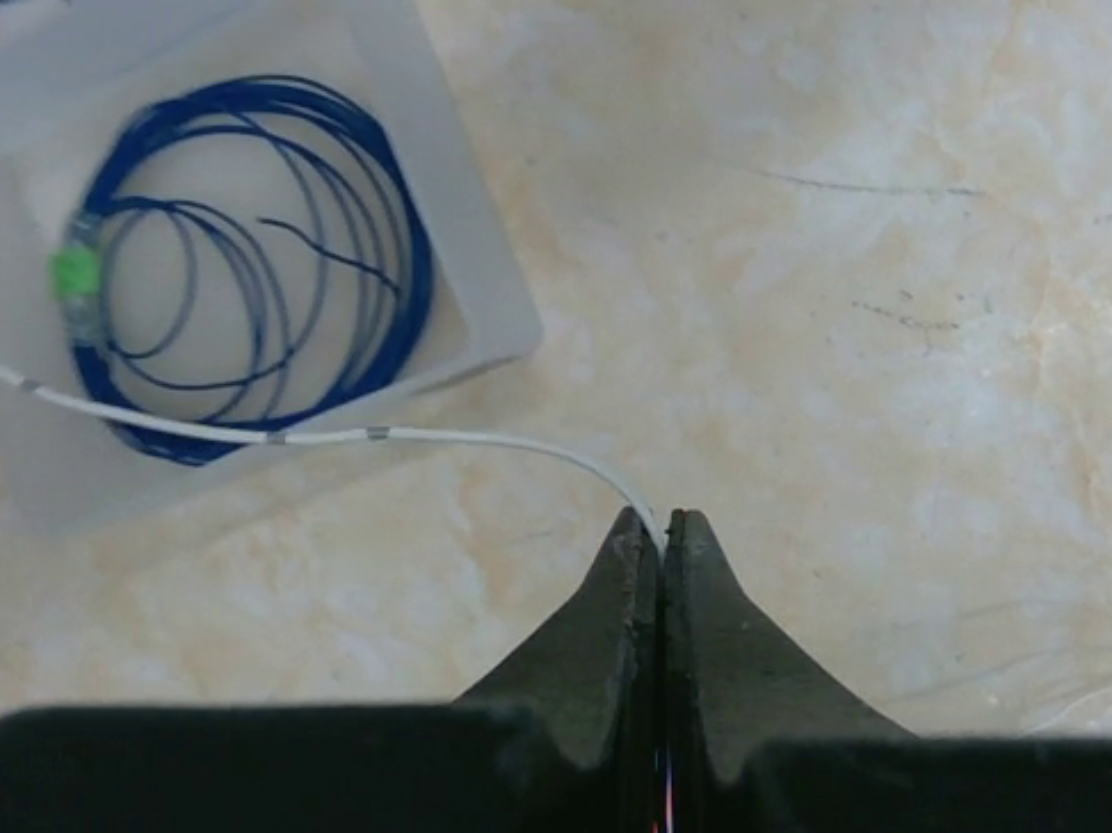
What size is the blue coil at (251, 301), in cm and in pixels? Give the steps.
True size ≈ 11.9 cm
Edges: (183, 97), (293, 426)
Size in the image = sqrt((293 - 183)^2 + (426 - 97)^2) = 347 px
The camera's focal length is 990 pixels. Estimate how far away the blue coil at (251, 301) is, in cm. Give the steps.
Distance = focal length * true size / size in the image = 990 * 11.9 / 347 = 34.0 cm
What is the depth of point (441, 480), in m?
0.343
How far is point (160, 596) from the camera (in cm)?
37.4
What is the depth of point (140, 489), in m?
0.371
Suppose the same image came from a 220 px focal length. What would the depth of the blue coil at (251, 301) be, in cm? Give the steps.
Distance = focal length * true size / size in the image = 220 * 11.9 / 347 = 7.5 cm
